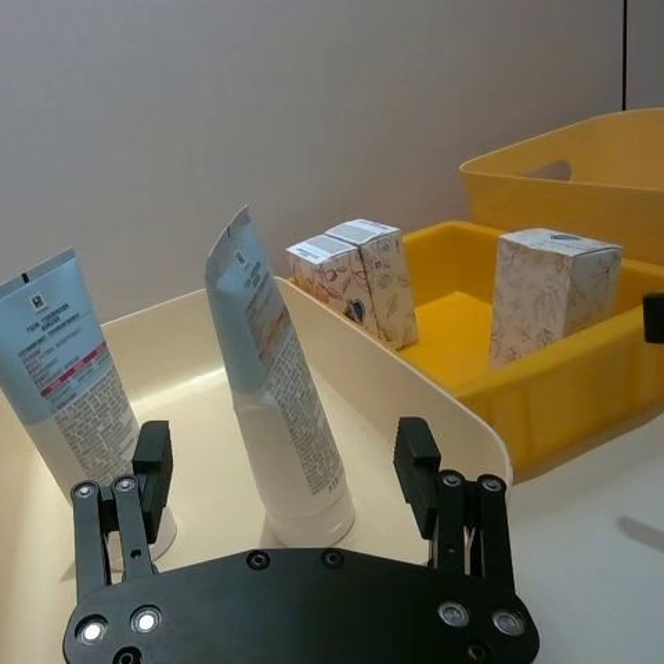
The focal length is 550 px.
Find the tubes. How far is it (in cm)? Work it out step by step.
Pixel: (61, 368)
Edge pixels: (11, 405), (111, 354)
Size in pixels = sqrt((111 - 11)^2 + (405 - 354)^2) = 112 px
True size ≈ 6.0 cm
Depth = focal length * true size / size in pixels = 550 * 6.0 / 112 = 29.5 cm
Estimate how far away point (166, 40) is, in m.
0.411
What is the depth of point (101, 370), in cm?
29.2
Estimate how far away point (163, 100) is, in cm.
42.5
